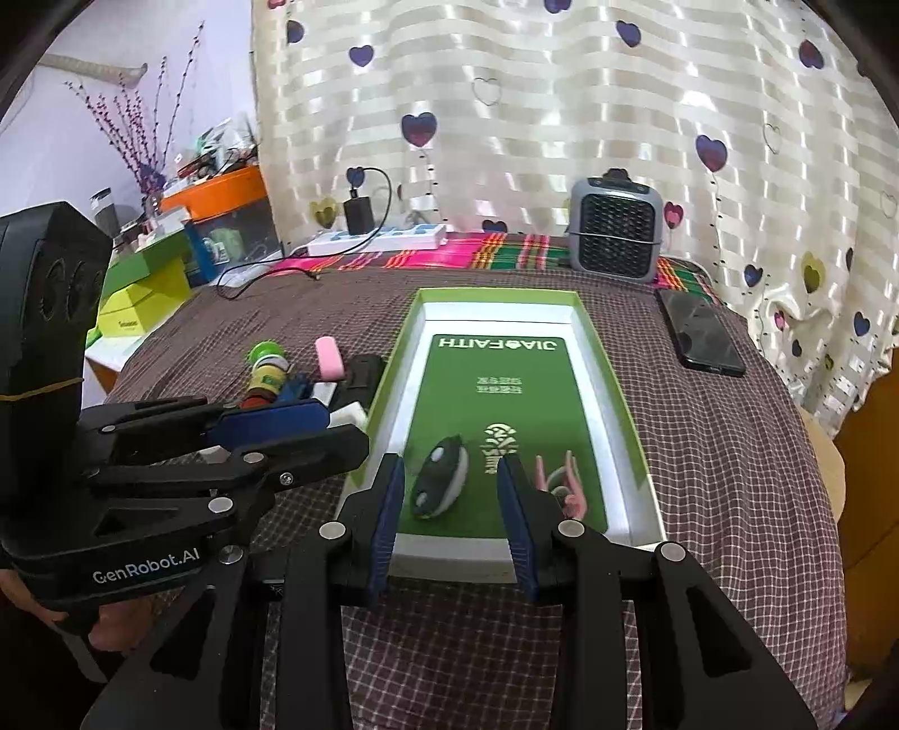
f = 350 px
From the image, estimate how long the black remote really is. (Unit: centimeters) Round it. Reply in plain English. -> Roughly 5 cm.
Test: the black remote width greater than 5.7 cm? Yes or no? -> no
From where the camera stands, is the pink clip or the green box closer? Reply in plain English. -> That would be the pink clip.
